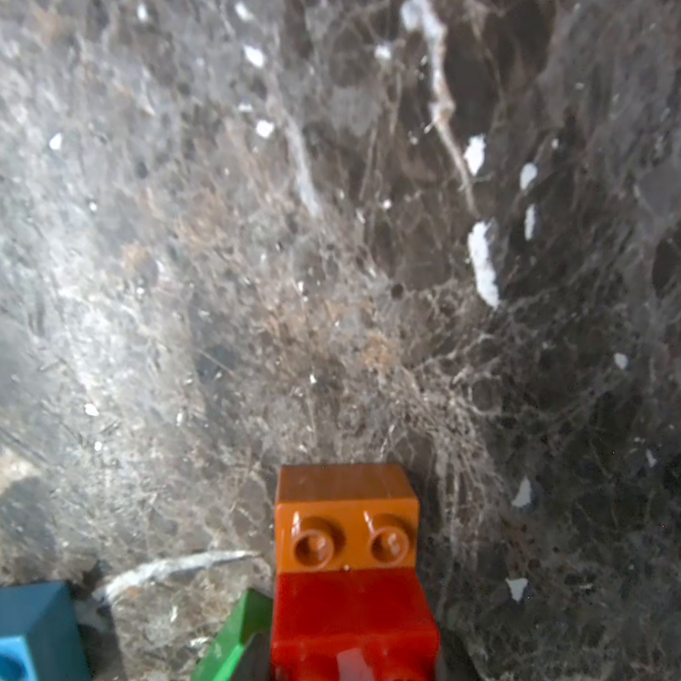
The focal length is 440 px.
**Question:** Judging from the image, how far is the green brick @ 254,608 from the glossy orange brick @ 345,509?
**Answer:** Estimated: 42 millimeters.

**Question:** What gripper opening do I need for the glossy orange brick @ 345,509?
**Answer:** Around 32 millimeters across.

